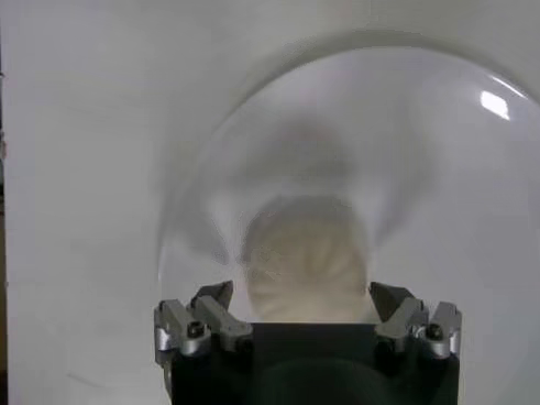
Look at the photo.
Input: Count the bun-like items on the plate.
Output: There is one bun-like item on the plate.
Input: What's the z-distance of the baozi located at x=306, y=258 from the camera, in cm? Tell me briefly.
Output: The depth of the baozi located at x=306, y=258 is 25.4 centimetres.
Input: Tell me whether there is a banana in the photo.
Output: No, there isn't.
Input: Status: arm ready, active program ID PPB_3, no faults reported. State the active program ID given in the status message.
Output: The active program ID is PPB_3.
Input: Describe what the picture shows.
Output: A robot gripper is positioned over a pale, round, bun-like item with a pleated top, resting on a white plate on a white surface.
